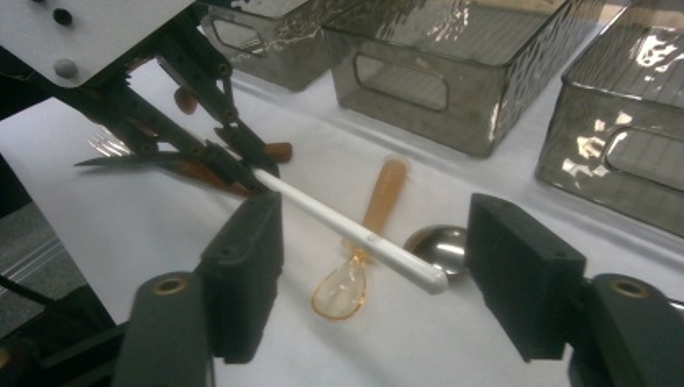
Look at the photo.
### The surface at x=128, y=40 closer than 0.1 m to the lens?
No

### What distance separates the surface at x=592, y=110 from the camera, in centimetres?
18.9 cm

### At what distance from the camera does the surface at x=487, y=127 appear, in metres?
0.244 m

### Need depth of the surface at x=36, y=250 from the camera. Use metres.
1.129 m

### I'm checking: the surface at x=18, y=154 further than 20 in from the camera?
No

